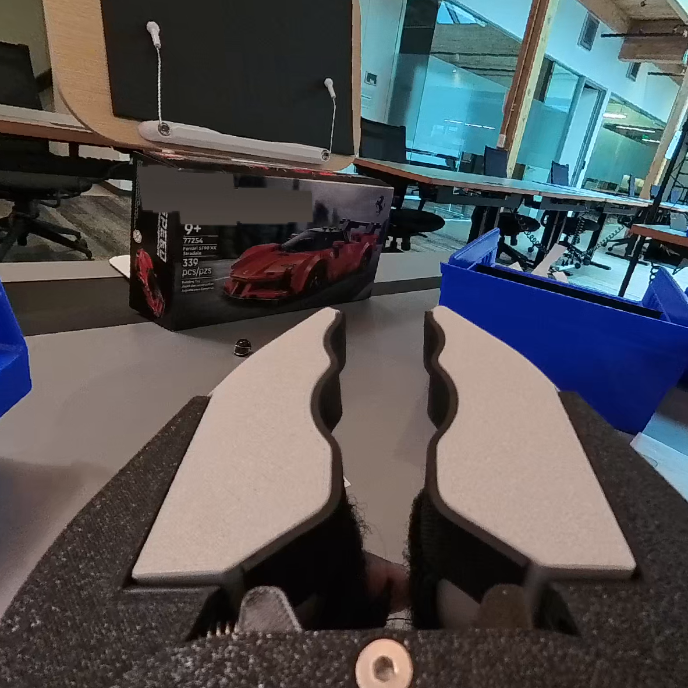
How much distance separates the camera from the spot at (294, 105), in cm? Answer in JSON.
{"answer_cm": 55.2}
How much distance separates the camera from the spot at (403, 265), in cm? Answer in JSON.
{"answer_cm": 80.8}
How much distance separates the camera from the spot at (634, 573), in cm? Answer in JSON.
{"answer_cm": 5.9}
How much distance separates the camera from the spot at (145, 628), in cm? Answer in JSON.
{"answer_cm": 6.0}
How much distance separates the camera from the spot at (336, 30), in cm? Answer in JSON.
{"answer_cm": 57.4}
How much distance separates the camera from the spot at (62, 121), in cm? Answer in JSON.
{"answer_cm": 165.9}
